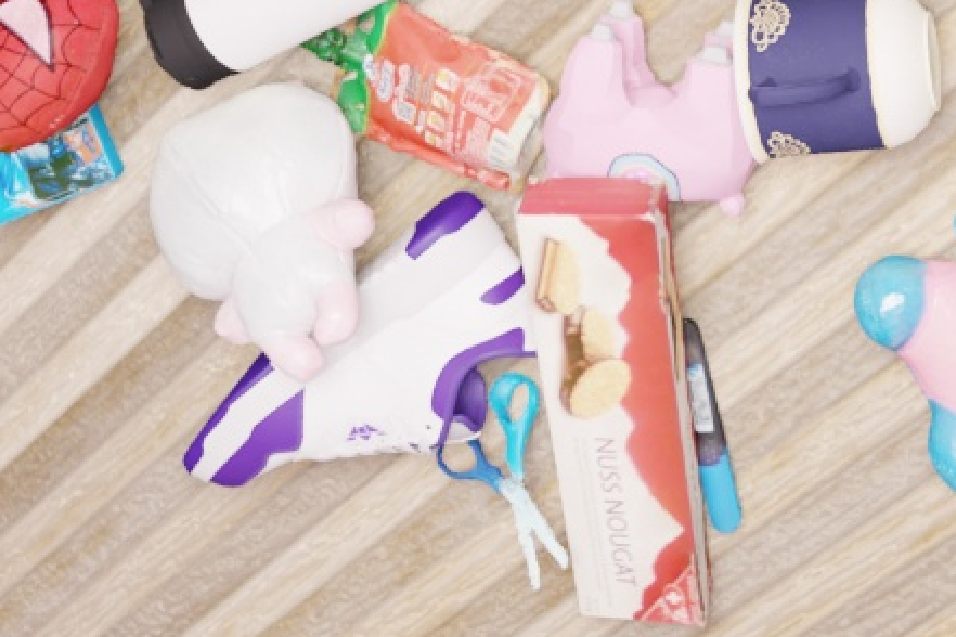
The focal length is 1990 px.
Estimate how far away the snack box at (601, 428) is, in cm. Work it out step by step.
Opposite edges: (587, 177), (641, 620)
Physical span across the view ~ 23.8 cm
Span in the image = sqrt((641 - 587)**2 + (620 - 177)**2) = 446 px
Distance from the camera = focal length * physical span / span in the image = 1990 * 23.8 / 446 = 106.2 cm
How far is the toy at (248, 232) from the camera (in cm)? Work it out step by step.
Opposite edges: (297, 83), (297, 380)
Physical span across the view ~ 16.3 cm
Span in the image = 380 - 83 = 297 px
Distance from the camera = focal length * physical span / span in the image = 1990 * 16.3 / 297 = 109.2 cm
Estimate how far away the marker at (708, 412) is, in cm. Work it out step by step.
Opposite edges: (686, 318), (728, 534)
Physical span across the view ~ 12.1 cm
Span in the image = sqrt((728 - 686)**2 + (534 - 318)**2) = 220 px
Distance from the camera = focal length * physical span / span in the image = 1990 * 12.1 / 220 = 109.5 cm
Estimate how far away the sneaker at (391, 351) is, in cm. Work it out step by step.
Opposite edges: (192, 476), (496, 219)
Physical span across the view ~ 22.6 cm
Span in the image = sqrt((496 - 192)**2 + (476 - 219)**2) = 398 px
Distance from the camera = focal length * physical span / span in the image = 1990 * 22.6 / 398 = 113.0 cm
